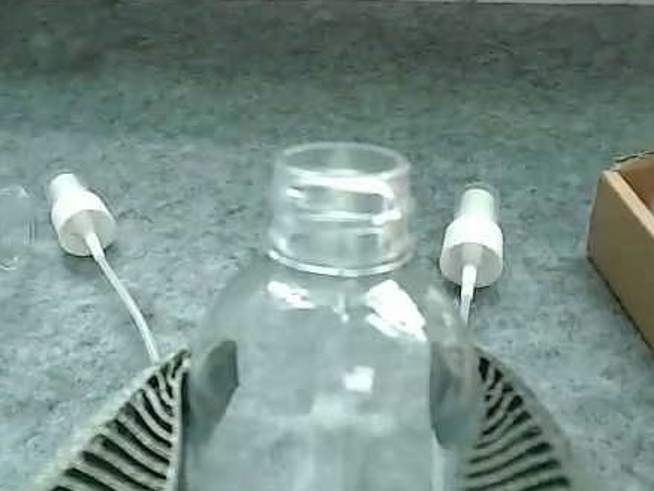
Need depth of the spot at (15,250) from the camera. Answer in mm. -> About 292 mm from the camera.
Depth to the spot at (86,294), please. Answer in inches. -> 10.7 in.
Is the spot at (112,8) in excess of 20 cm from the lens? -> Yep.
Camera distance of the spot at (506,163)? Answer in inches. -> It's roughly 12.2 in from the lens.
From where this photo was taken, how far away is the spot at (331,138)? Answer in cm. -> Approximately 33.2 cm.
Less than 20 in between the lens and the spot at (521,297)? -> Yep.
